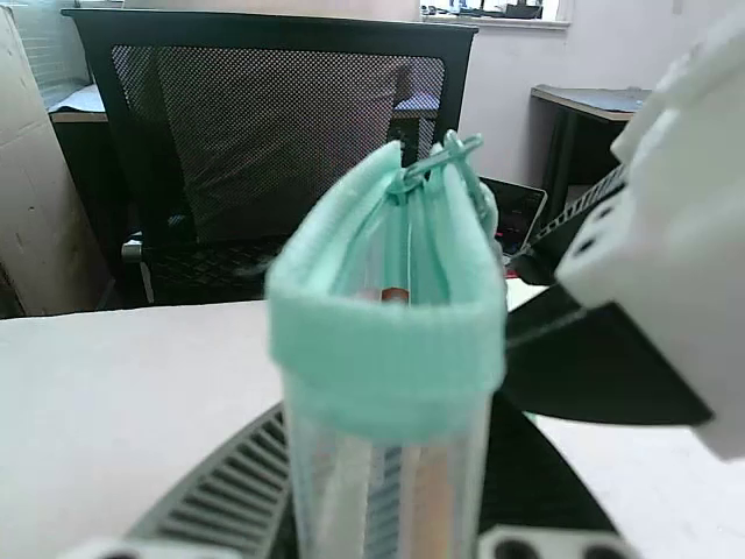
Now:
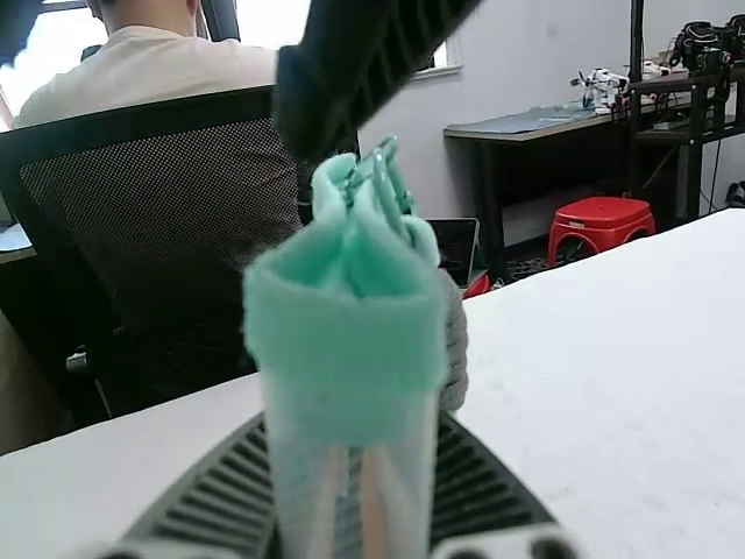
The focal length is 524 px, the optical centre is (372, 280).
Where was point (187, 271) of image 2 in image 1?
[260, 182]
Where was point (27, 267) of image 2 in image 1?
[98, 132]
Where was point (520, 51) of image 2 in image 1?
[637, 23]
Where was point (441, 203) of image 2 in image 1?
[510, 163]
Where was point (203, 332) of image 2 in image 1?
[260, 243]
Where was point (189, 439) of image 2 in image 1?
[243, 348]
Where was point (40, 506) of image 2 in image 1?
[100, 374]
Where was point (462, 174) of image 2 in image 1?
[539, 139]
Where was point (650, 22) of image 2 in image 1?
out of view
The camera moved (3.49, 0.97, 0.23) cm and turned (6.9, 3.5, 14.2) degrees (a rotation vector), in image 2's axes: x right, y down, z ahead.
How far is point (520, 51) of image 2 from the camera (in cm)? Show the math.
In image 1: (637, 23)
Lens distortion: small
Corrected for the turn = (637, 23) rotated by (-6.9, -3.5, -14.2) degrees = (528, 54)
Shift in x = 528 - 520 = 8 px, too small to triangulate
Depth: about 231.5 cm
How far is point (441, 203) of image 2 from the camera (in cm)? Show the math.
In image 1: (510, 163)
Lens distortion: small
Corrected for the turn = (510, 163) rotated by (-6.9, -3.5, -14.2) degrees = (450, 203)
Shift in x = 450 - 441 = 9 px, too small to triangulate
Depth: about 237.7 cm
